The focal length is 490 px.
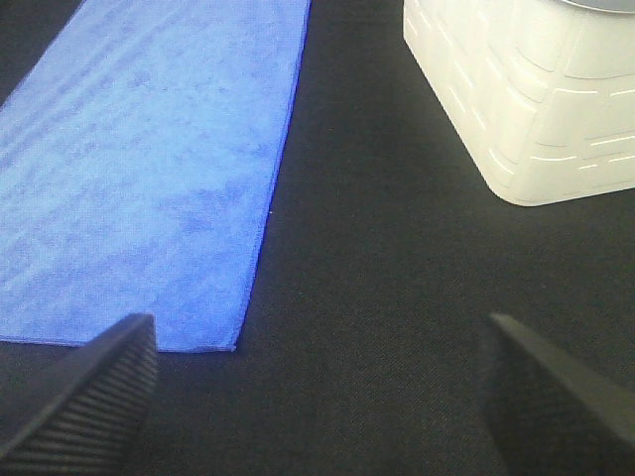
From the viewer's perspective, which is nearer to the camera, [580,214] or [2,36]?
[580,214]

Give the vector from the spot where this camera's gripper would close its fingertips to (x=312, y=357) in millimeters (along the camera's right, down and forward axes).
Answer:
(-4, 64, 225)

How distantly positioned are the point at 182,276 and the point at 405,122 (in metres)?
0.260

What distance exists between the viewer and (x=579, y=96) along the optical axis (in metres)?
0.321

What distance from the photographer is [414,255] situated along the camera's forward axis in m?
0.395

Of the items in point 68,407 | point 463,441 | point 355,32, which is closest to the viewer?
point 68,407

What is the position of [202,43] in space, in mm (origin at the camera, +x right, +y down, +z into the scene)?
(-132, -205, 575)

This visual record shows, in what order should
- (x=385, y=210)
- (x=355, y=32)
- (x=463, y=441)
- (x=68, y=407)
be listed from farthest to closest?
(x=355, y=32) → (x=385, y=210) → (x=463, y=441) → (x=68, y=407)

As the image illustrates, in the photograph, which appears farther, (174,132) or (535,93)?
(174,132)

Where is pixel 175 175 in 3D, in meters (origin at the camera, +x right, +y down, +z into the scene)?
(-0.130, -0.042, 0.453)

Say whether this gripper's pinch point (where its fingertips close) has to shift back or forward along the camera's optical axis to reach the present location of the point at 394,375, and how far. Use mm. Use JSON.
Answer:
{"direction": "forward", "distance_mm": 215}

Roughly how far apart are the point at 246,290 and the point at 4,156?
283 millimetres

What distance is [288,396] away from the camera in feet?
1.078

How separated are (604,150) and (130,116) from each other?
42.5 centimetres

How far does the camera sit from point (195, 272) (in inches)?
15.33

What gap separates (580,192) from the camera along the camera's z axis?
416 mm

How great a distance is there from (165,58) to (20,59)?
165mm

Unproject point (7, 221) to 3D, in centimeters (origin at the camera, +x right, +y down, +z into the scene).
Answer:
(-26.3, 0.1, 42.4)

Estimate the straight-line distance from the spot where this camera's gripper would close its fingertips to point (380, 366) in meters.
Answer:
0.234

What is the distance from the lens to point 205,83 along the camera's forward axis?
1.746 feet

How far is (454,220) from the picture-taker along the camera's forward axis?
1.364 ft

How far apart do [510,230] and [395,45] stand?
277mm

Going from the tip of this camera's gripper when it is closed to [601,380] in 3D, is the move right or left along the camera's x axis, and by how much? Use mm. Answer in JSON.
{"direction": "right", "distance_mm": 50}

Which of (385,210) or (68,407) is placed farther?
(385,210)

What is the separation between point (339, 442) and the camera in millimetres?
310

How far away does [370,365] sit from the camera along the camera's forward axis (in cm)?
34.0

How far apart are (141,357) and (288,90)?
1.471 ft
